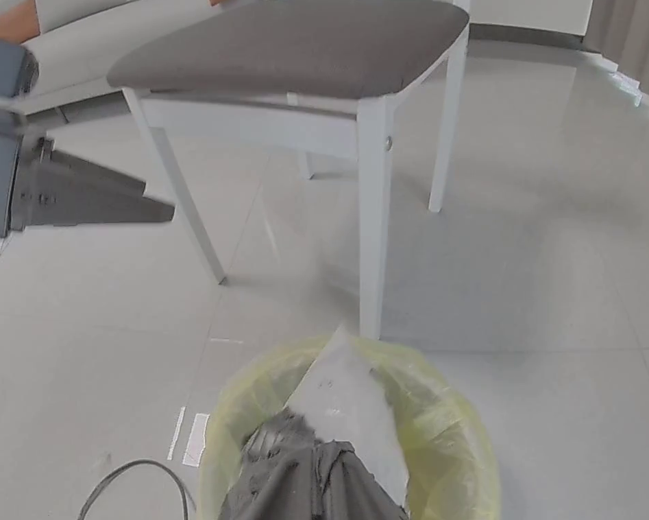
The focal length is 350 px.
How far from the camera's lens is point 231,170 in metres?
0.981

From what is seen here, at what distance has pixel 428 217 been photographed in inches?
30.54

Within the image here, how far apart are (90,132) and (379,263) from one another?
1.537 meters

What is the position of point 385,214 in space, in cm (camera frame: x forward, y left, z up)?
(37.6, -6.5, 4.9)

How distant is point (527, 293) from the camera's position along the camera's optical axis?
61.7 cm

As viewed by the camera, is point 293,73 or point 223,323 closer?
point 293,73

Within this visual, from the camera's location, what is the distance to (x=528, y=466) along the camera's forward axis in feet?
1.386

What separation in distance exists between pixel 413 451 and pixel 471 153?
2.828 ft

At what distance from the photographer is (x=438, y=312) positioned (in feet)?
2.006

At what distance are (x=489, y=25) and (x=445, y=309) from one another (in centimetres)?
181.1

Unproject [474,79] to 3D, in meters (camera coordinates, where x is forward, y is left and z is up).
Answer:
(1.288, -0.604, 0.724)

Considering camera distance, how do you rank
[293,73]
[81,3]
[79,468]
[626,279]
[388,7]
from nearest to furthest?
1. [293,73]
2. [388,7]
3. [79,468]
4. [626,279]
5. [81,3]

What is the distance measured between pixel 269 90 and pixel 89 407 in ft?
1.990

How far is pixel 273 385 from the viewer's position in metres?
0.301

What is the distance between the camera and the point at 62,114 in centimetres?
144.8

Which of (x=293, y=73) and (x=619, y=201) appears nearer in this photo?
(x=293, y=73)

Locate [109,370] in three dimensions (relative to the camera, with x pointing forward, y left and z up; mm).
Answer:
(586, 401, -205)

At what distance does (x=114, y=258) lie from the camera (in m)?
0.787

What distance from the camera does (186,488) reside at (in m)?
0.445

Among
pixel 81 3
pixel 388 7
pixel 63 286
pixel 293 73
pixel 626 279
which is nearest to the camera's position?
pixel 293 73

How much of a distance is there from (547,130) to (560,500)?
3.453 ft

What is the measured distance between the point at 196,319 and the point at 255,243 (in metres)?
0.214

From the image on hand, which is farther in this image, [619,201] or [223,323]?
[619,201]
